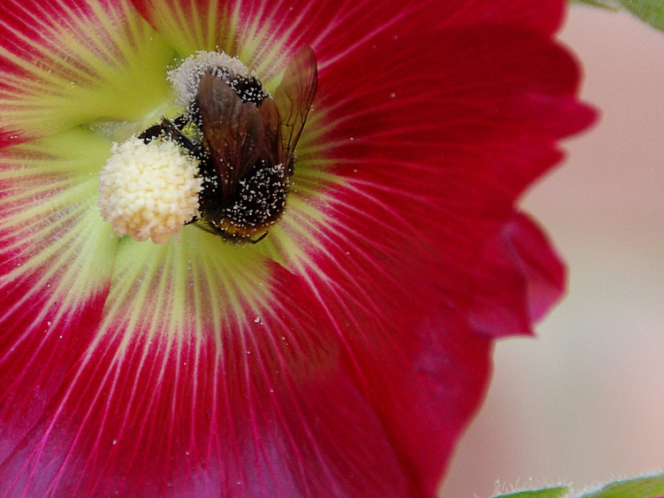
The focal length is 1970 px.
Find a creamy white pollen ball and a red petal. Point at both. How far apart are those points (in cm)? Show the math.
Creamy white pollen ball: at (148, 189), depth ≈ 19.7 cm
Red petal: at (435, 223), depth ≈ 17.2 cm
Gap in the image plane ≈ 2.6 cm
Depth gap = 19.7 − 17.2 = 2.5 cm
Total distance = √(gap in the image plane² + depth gap²) = √(2.6² + 2.5²) = 3.6 cm
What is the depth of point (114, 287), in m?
0.21
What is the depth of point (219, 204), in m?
0.20
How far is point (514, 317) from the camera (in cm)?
16.2
